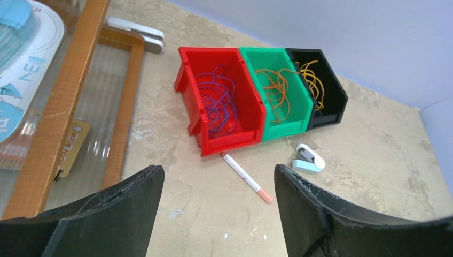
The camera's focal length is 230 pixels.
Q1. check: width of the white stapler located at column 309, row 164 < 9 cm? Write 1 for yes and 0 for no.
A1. 1

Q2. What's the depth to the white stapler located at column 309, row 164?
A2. Looking through the camera, the white stapler located at column 309, row 164 is about 46.2 cm away.

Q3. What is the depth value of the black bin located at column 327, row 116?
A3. Measured from the camera, the black bin located at column 327, row 116 is 51.6 cm away.

